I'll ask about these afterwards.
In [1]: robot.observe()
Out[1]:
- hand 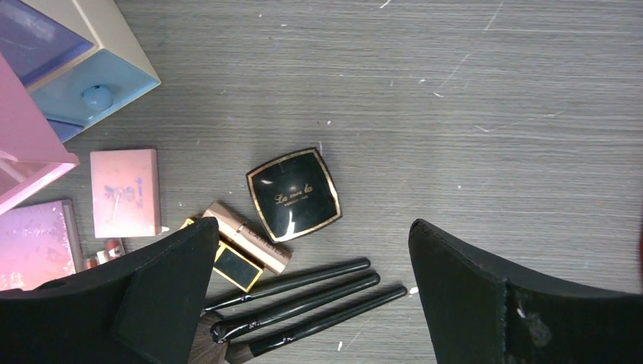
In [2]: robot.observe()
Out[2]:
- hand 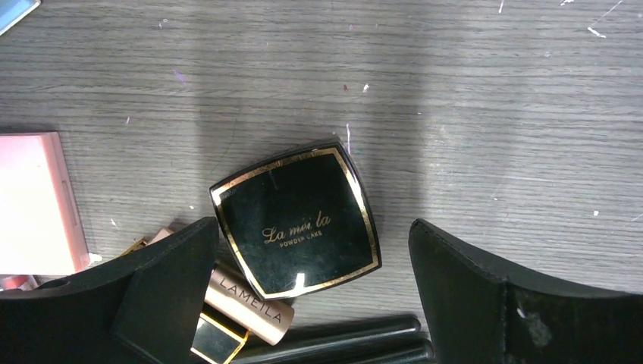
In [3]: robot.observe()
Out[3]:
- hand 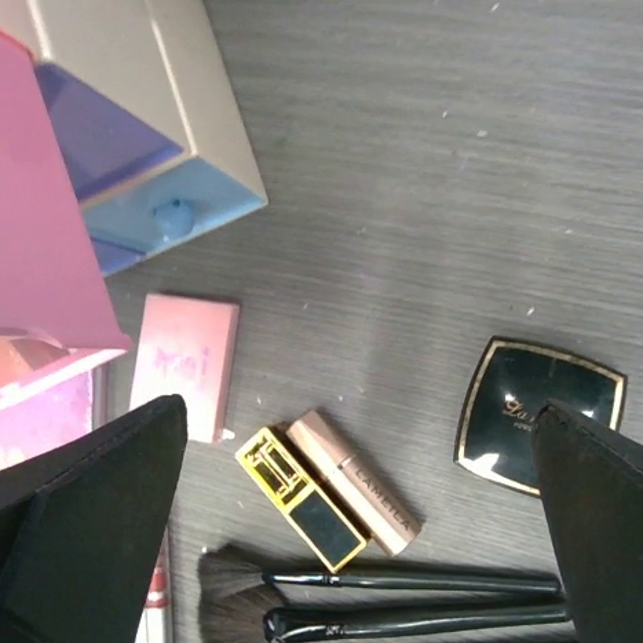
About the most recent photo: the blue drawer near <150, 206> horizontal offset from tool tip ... Left by 95 millimeters.
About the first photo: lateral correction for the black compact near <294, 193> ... Left.
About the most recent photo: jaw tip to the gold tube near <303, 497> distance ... 150 millimeters.
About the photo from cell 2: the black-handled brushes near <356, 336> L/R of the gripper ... Right.
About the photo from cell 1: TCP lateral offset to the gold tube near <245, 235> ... Left by 54 millimeters.
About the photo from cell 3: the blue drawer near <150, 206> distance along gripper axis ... 140 millimeters.
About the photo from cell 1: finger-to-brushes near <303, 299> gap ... 148 millimeters.
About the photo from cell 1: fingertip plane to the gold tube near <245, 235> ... 57 millimeters.
